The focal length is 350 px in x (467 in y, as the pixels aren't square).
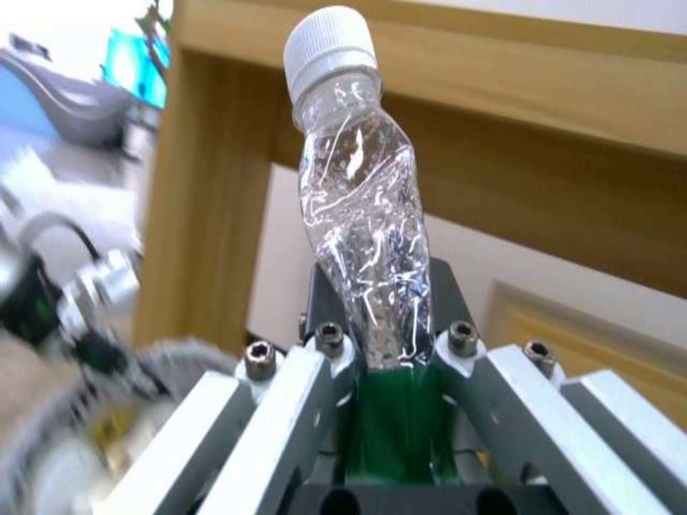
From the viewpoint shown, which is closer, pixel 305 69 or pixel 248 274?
pixel 305 69

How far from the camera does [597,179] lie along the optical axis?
2.272 ft

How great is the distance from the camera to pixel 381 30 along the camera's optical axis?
1.691 feet

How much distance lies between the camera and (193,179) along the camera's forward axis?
0.751m

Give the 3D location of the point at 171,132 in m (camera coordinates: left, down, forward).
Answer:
(0.339, -0.183, 0.672)

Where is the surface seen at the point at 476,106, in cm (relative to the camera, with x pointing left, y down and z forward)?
(-18.5, -15.8, 48.1)

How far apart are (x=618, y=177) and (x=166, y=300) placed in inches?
37.70

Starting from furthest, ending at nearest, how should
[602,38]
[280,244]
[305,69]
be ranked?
[280,244] → [602,38] → [305,69]

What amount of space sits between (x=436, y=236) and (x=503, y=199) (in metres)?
0.340

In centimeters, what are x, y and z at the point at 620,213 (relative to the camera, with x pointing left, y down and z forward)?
(-55.3, -6.5, 68.5)

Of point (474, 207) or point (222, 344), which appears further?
point (222, 344)

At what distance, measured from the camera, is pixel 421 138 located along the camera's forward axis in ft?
2.622

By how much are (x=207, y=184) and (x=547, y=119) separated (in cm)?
67.8

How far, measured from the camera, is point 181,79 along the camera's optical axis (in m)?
0.666

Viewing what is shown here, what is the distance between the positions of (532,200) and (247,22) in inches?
24.58

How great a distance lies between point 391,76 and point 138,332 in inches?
23.87

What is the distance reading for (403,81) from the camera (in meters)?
0.511

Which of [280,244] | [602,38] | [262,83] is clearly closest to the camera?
[602,38]

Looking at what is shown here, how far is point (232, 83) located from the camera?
2.633 feet

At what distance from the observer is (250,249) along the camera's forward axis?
3.434 ft

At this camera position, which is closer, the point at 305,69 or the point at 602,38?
the point at 305,69

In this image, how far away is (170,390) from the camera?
1.418 ft

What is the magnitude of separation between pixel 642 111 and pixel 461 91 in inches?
8.48
